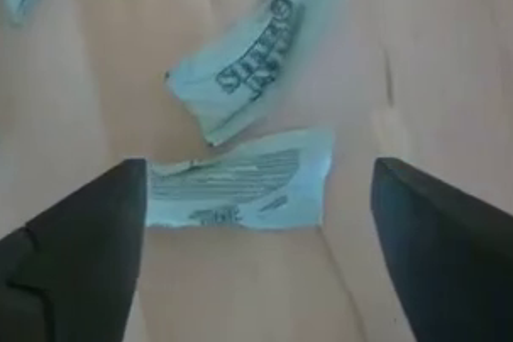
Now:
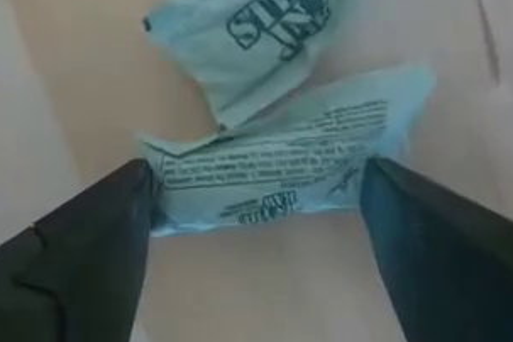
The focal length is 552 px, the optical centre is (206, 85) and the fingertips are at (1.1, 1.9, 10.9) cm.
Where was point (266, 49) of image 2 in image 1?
[241, 93]
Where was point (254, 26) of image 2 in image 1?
[235, 78]
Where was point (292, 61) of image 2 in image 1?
[256, 100]
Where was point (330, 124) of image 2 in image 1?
[263, 163]
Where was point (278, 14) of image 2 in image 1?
[250, 71]
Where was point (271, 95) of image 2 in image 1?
[242, 123]
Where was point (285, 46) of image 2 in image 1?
[253, 91]
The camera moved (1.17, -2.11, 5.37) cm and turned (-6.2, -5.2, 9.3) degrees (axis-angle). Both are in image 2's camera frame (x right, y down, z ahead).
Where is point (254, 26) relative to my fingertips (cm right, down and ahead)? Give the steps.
In image 1: (235, 78)
Lens distortion: small
Without the rotation = (235, 78) rotated by (6.2, 5.2, -9.3) degrees = (279, 9)
Disparity in x = 279 - 254 = 25 px
Pixels from centre = 279 - 206 = 73 px
Depth = (focal length * move right - pixels from centre * move ahead) / disparity = (552 * 1.17 - 73 * 5.37) / 25 = (645.84 - 392.01) / 25 = 253.83 / 25 = 10.2 cm
Right of the camera = (x - centre x) * depth / focal length = (254 - 206) * 10.2 / 552 = 0.9 cm
Down from the camera = (y - centre y) * depth / focal length = (26 - 85) * 10.2 / 552 = -1.1 cm
Offset = (right, down, depth) - fingertips = (0.9, -1.1, 10.2) - (1.1, 1.9, 10.9) = (-0.2, -3.0, -0.7) cm
If I closed now, would that point be between the fingertips? no
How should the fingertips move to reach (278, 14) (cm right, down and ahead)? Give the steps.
In image 1: (250, 71)
Lens distortion: small
Without the rotation = (250, 71) rotated by (6.2, 5.2, -9.3) degrees = (294, -1)
Disparity in x = 294 - 278 = 16 px
Pixels from centre = 294 - 206 = 88 px
Depth = (focal length * move right - pixels from centre * move ahead) / disparity = (552 * 1.17 - 88 * 5.37) / 16 = (645.84 - 472.56) / 16 = 173.28 / 16 = 10.8 cm
Right of the camera = (x - centre x) * depth / focal length = (278 - 206) * 10.8 / 552 = 1.4 cm
Down from the camera = (y - centre y) * depth / focal length = (14 - 85) * 10.8 / 552 = -1.4 cm
Offset = (right, down, depth) - fingertips = (1.4, -1.4, 10.8) - (1.1, 1.9, 10.9) = (0.3, -3.3, -0.1) cm
If I closed now, would that point be between the fingertips? no
